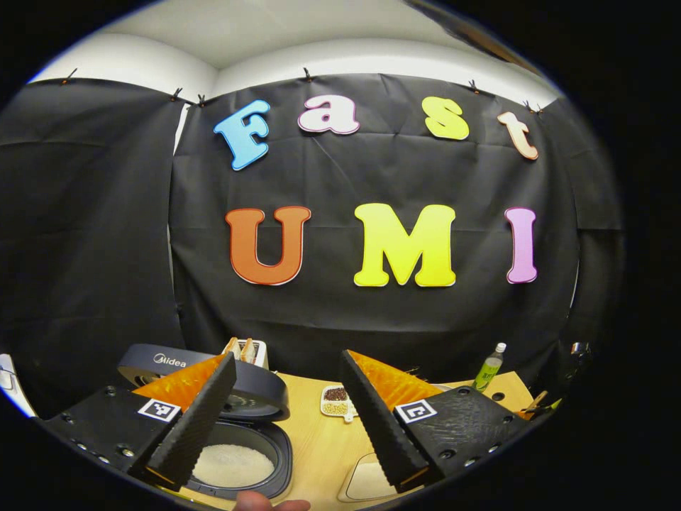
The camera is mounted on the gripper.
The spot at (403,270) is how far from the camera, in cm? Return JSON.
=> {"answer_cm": 69.0}
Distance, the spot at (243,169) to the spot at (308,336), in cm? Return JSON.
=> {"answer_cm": 70.6}
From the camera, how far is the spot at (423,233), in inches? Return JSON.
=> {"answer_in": 27.2}
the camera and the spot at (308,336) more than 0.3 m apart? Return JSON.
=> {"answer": true}
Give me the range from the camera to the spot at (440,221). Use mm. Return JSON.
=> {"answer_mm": 689}
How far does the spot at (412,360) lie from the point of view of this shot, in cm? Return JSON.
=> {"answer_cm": 67.0}
